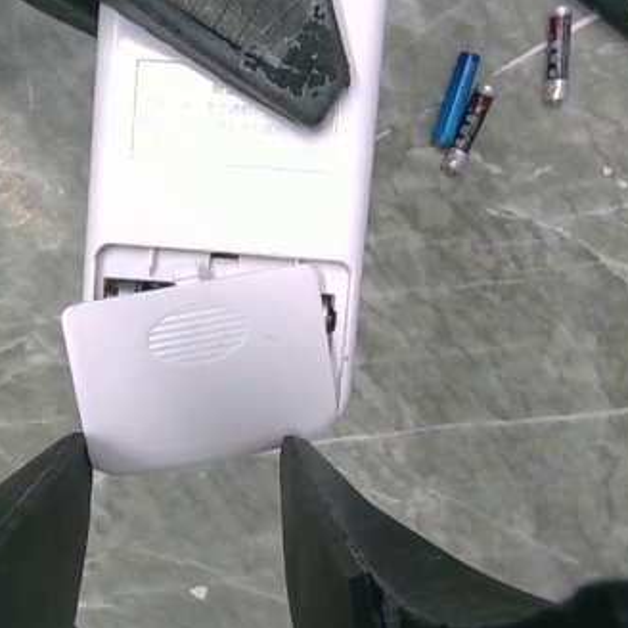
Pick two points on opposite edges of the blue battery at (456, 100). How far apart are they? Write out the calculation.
Actual size: about 4.5 cm
Endpoints: (441, 146), (473, 52)
Size in pixels = sqrt((473 - 441)^2 + (146 - 52)^2) = 99 px
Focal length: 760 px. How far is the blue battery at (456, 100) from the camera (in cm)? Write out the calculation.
Depth = focal length * actual size / size in pixels = 760 * 4.5 / 99 = 34.5 cm
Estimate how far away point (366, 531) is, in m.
0.093
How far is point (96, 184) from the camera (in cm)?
14.2
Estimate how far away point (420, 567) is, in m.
0.081
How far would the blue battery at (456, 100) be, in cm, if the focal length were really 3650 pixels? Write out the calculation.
Depth = focal length * actual size / size in pixels = 3650 * 4.5 / 99 = 165.9 cm
